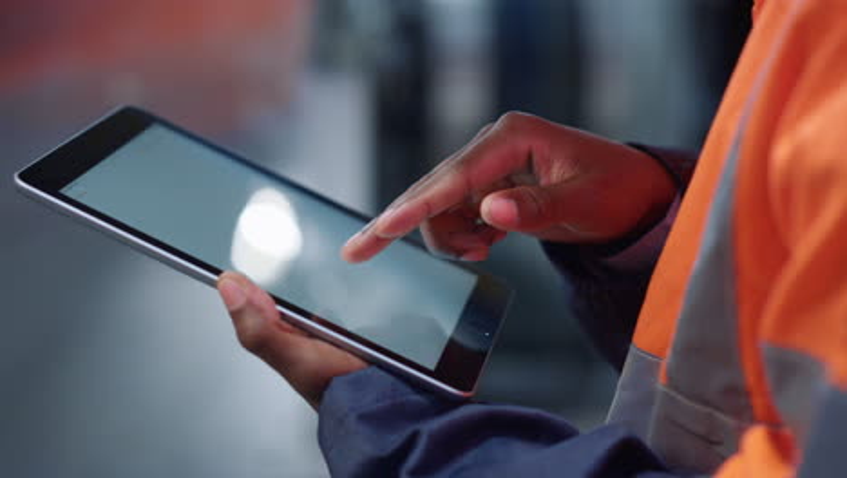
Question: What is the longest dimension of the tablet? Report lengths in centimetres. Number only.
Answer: 22.0

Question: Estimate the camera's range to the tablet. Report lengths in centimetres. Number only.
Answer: 68.9

